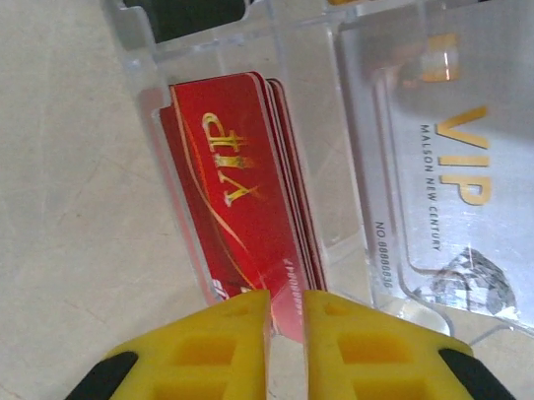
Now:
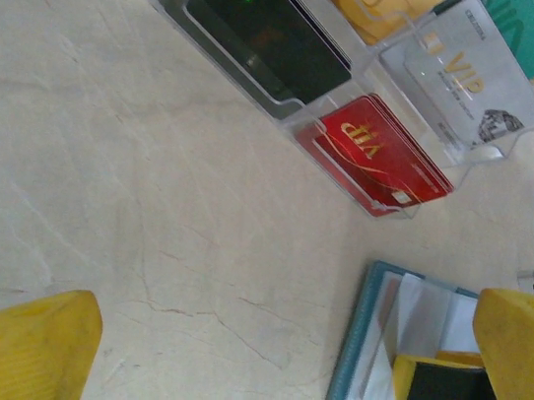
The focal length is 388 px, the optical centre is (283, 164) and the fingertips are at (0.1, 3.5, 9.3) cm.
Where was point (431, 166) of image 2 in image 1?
[315, 281]
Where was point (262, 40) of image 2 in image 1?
out of view
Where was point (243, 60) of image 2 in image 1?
out of view
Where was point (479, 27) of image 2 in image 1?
out of view
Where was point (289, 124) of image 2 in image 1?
[135, 65]
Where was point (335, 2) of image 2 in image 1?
out of view
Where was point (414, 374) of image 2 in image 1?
out of view
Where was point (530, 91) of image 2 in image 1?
out of view
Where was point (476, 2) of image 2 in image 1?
out of view
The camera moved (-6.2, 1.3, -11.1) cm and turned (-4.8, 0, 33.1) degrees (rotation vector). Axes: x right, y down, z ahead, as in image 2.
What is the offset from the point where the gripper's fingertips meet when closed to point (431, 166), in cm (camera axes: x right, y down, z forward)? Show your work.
Match in image 1: (315, 281)
Lens distortion: small
With the camera's turn undone = (315, 281) rotated by (4.8, 0, -33.1) degrees = (363, 213)
Disparity in x = 363 − 431 = -68 px
Pixels from centre = 363 − 283 = 80 px
Depth = (focal length × move right − pixels from centre × move ahead) ÷ disparity = (388 × (-6.2) − 80 × (-11.1)) ÷ (-68) = (-2405.6 − (-888)) ÷ (-68) = -1517.6 ÷ (-68) = 22.3 cm
Right of the camera = (x − centre x) × depth ÷ focal length = (431 − 283) × 22.3 ÷ 388 = 8.5 cm
Down from the camera = (y − centre y) × depth ÷ focal length = (166 − 164) × 22.3 ÷ 388 = 0.1 cm
Offset = (right, down, depth) − fingertips = (8.5, 0.1, 22.3) − (0.1, 3.5, 9.3) = (8.4, -3.4, 13.0) cm
Between the fingers? no
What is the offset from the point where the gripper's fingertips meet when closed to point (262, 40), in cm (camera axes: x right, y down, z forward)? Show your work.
Match in image 1: out of view, so can't triangulate
Depth by eye ≈ 19.2 cm
Right of the camera = (x − centre x) × depth ÷ focal length = (262 − 283) × 19.2 ÷ 388 = -1.0 cm
Down from the camera = (y − centre y) × depth ÷ focal length = (40 − 164) × 19.2 ÷ 388 = -6.1 cm
Offset = (right, down, depth) − fingertips = (-1.0, -6.1, 19.2) − (0.1, 3.5, 9.3) = (-1.1, -9.6, 9.9) cm
Between the fingers? no
